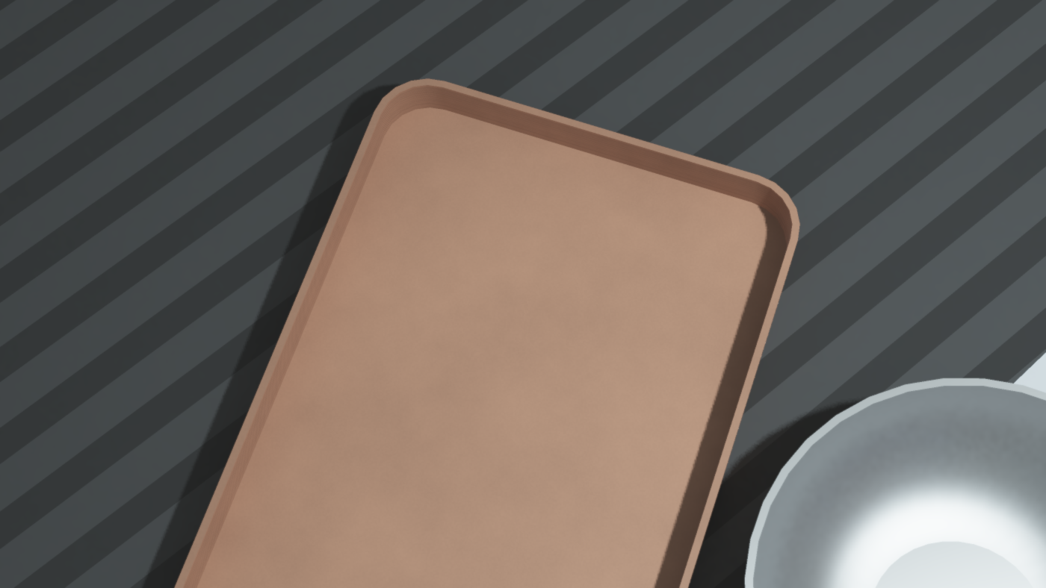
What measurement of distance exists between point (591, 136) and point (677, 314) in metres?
0.084

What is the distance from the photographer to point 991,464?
2.514 ft

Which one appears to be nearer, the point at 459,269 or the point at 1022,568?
the point at 1022,568

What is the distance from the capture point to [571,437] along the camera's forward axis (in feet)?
2.576

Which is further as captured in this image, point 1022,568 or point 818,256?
point 818,256

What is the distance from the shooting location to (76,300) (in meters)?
0.813

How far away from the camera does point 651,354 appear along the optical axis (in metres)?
0.799

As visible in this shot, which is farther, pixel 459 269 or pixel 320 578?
pixel 459 269

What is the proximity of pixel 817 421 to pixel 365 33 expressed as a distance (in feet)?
0.863

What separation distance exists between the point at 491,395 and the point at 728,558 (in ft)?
0.382

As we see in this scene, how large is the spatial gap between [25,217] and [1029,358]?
16.79 inches

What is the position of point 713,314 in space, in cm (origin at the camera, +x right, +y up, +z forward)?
(7.9, -0.9, 80.6)

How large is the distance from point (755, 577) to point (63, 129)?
358 mm

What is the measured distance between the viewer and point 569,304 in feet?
2.650

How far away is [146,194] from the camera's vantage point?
2.730 ft

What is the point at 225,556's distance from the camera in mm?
767

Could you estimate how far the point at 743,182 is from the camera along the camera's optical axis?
81.1 centimetres

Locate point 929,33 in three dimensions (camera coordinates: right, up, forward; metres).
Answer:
(0.180, 0.116, 0.860)

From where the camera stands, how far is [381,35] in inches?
33.91

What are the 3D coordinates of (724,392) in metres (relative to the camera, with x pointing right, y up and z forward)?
(0.082, -0.040, 0.792)

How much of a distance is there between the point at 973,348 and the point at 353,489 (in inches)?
10.29
